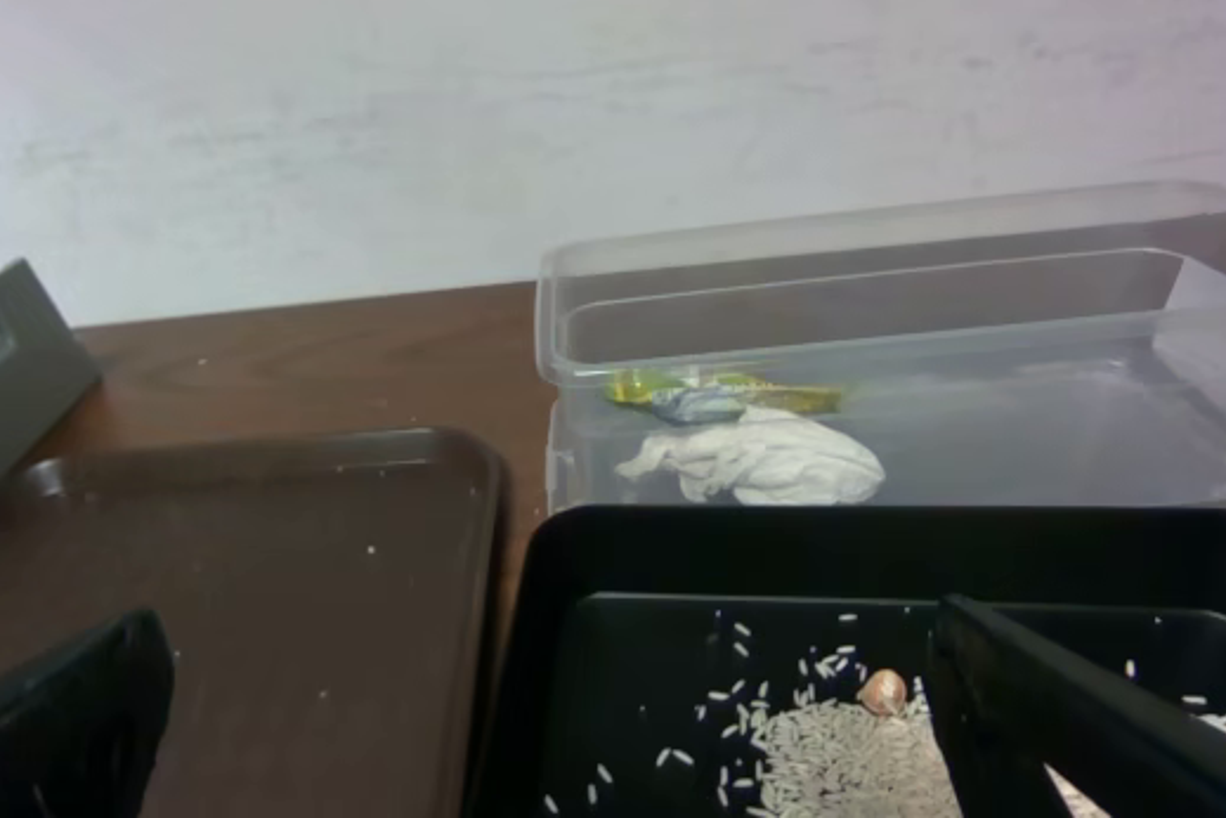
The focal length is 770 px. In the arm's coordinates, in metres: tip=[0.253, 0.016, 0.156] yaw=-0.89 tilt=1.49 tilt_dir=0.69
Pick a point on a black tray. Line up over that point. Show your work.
Black tray: at (1156, 589)
Going straight down, the gripper lands: below the image
Gap right in the image ≈ 0.208 m
Gap up in the image ≈ 0.143 m
Image right, in the arm's axes = (cos(yaw), sin(yaw)) = (cos(-0.89), sin(-0.89)) = (0.629, -0.777)
Image up, in the arm's axes = (-sin(yaw), cos(yaw)) = (0.777, 0.629)
Move = gap right × image right + gap up × image up = 0.208 × (0.629, -0.777) + 0.143 × (0.777, 0.629) = (0.242, -0.072) m
New position = tip + move = (0.253, 0.016) + (0.242, -0.072) = (0.495, -0.056) m
Length of the move = √(0.242² + (-0.072)²) = 0.252 m
Lined up before the move (within 0.02 m)? 0.252 ≥ 0.02, so no
